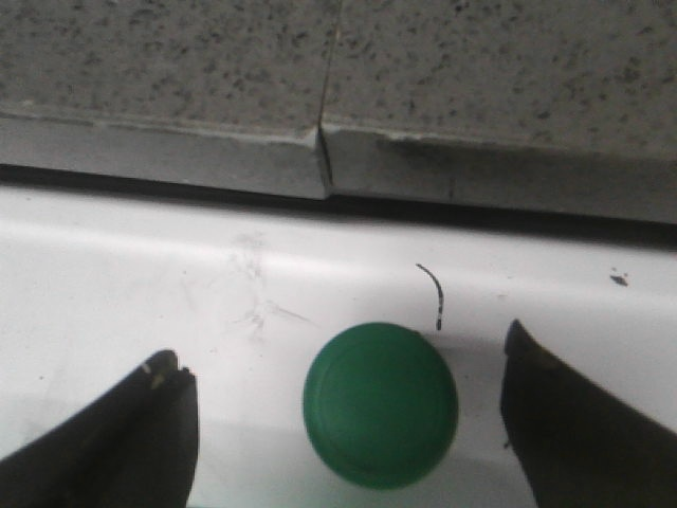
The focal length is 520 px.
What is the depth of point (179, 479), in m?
0.109
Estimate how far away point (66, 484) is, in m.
0.068
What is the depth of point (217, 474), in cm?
19.5
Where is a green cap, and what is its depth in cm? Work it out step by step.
Position in the image: (382, 404)
Edge pixels: (303, 406), (458, 406)
Span in pixels = 458 - 303 = 155 px
True span: about 3.9 cm
Distance from the camera = focal length * true span / span in pixels = 520 * 3.9 / 155 = 13.1 cm
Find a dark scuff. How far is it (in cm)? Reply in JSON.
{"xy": [440, 295], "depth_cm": 21.5}
